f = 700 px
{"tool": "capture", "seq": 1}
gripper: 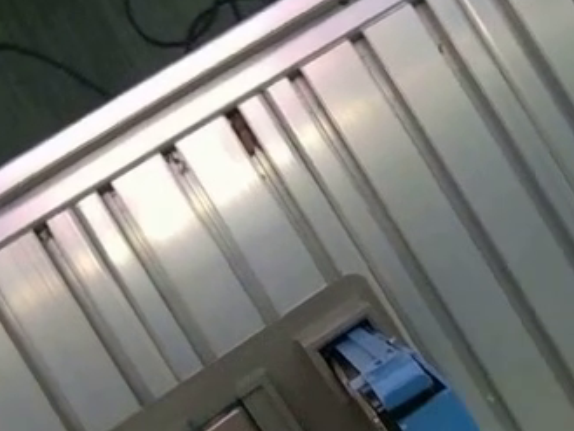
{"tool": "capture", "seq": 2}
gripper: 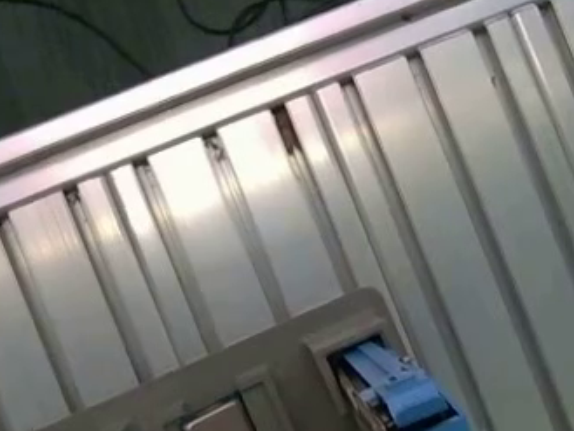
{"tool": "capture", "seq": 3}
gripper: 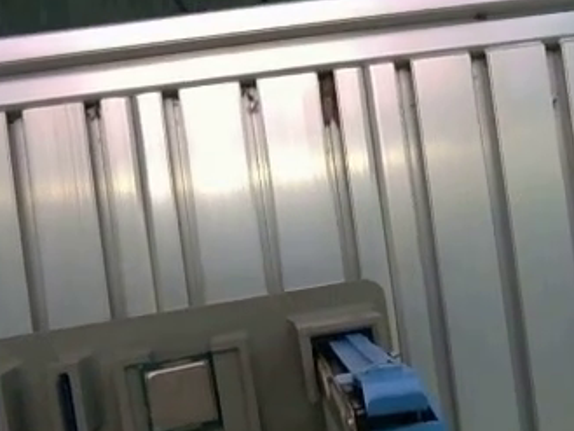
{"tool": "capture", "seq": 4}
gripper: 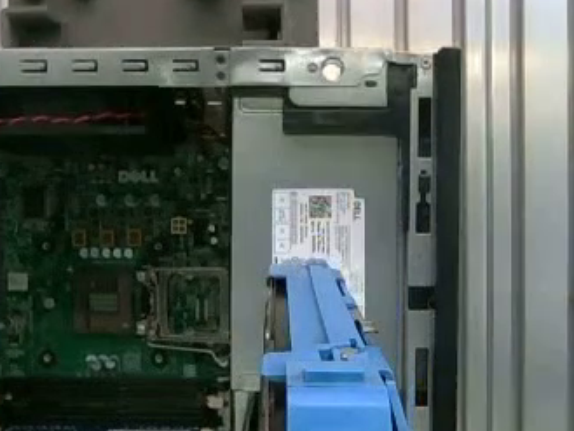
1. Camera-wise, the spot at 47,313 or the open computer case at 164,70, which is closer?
The open computer case at 164,70.
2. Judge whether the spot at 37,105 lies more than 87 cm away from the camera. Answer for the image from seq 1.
Yep.
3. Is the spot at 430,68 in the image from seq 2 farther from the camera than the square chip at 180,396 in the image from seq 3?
Yep.
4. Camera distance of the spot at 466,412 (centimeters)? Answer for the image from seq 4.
~48.0 cm.
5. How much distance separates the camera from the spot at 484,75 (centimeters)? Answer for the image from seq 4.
~48.3 cm.
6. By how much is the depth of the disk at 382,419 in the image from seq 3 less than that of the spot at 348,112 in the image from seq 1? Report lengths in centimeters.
18.8 cm.
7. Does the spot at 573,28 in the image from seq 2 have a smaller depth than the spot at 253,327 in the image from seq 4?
Nope.
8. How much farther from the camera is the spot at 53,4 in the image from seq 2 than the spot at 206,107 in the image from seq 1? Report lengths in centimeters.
82.9 cm.
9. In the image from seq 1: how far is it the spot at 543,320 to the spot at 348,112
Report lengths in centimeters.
~15.6 cm.
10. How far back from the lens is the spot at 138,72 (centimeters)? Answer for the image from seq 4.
~30.5 cm.
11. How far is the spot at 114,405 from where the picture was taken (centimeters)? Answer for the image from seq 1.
~36.3 cm.
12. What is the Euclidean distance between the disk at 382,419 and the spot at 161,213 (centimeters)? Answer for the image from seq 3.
~19.1 cm.
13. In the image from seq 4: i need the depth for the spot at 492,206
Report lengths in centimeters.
~48.2 cm.
